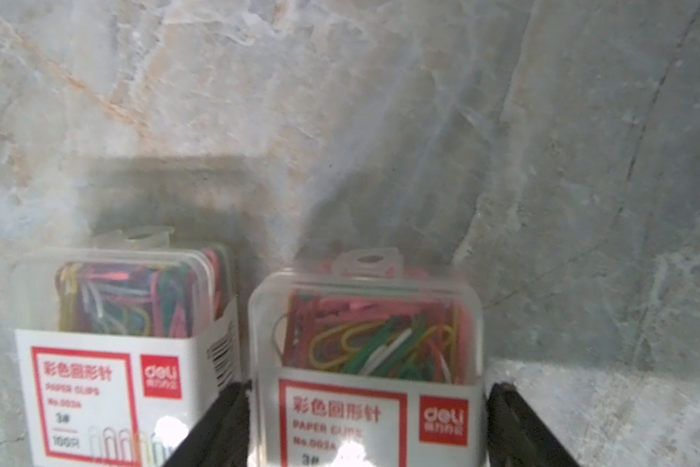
Query: Width across the red label at (444,418), please. Report lengths in cm.
Result: Maybe 1.0 cm.
Query: How far does the red label at (444,418) lie from the point of view of this shot in cm?
Result: Roughly 8.5 cm.
